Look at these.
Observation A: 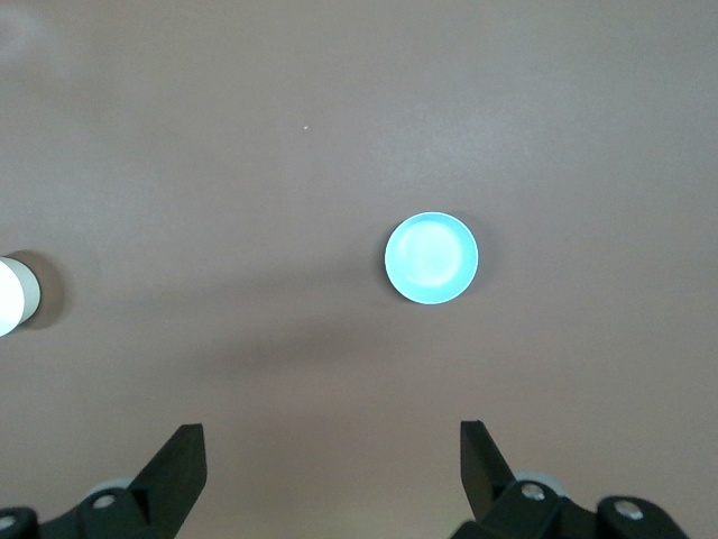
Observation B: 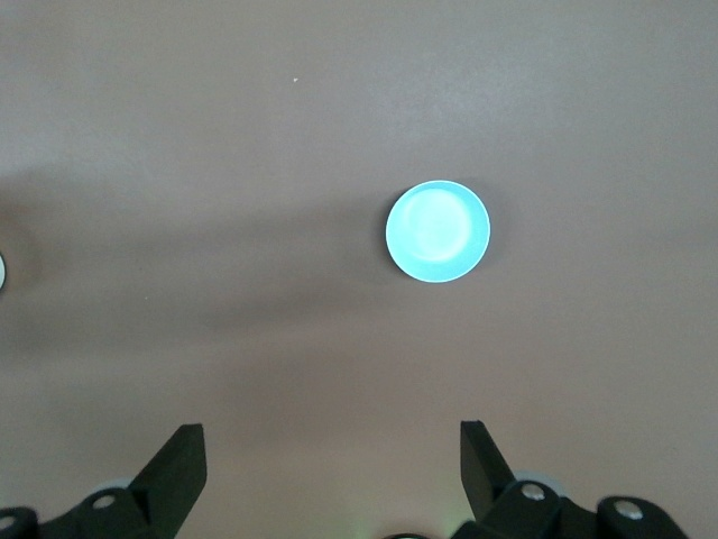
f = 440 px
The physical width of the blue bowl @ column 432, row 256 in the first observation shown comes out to 12.4 cm.
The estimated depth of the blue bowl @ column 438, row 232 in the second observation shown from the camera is 53.2 cm.
